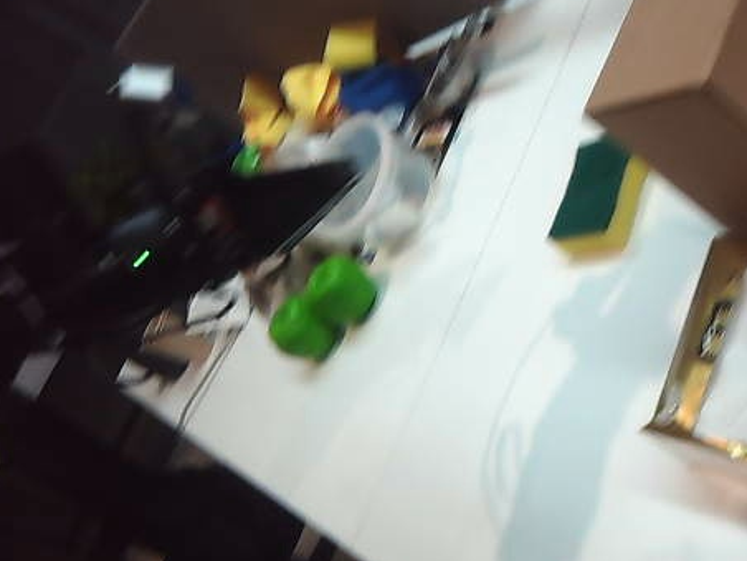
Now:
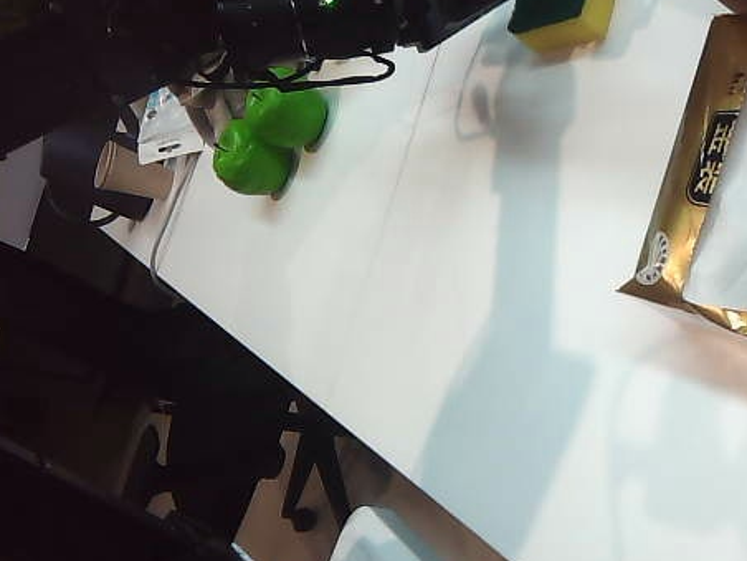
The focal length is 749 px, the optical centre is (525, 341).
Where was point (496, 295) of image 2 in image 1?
[526, 445]
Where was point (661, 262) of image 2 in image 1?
[675, 408]
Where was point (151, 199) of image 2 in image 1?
[185, 366]
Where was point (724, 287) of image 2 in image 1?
[728, 423]
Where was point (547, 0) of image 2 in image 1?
[580, 218]
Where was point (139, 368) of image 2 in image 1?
[136, 529]
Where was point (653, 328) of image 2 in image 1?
[664, 469]
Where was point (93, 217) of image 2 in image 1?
[119, 380]
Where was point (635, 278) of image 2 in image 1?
[653, 421]
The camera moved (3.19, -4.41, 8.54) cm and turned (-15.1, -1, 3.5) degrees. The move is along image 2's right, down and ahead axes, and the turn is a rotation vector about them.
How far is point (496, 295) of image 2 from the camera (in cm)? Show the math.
In image 1: (526, 445)
Lens distortion: small
Without the rotation = (526, 445) rotated by (15.1, 1, -3.5) degrees = (539, 246)
Shift in y = 246 - 295 = -49 px
Pixels from centre = 246 - 341 = -95 px
Depth = (focal length × move down - pixels from centre × move ahead) / shift = (749 × (-4.41) - (-95) × 8.54) / (-49) = (-3303.09 - (-811.3)) / (-49) = -2491.79 / (-49) = 50.9 cm
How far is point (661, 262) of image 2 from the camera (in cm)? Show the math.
In image 1: (675, 408)
Lens distortion: small
Without the rotation = (675, 408) rotated by (15.1, 1, -3.5) degrees = (689, 199)
Shift in y = 199 - 262 = -63 px
Pixels from centre = 199 - 341 = -142 px
Depth = (focal length × move down - pixels from centre × move ahead) / shift = (749 × (-4.41) - (-142) × 8.54) / (-63) = (-3303.09 - (-1212.68)) / (-63) = -2090.41 / (-63) = 33.2 cm
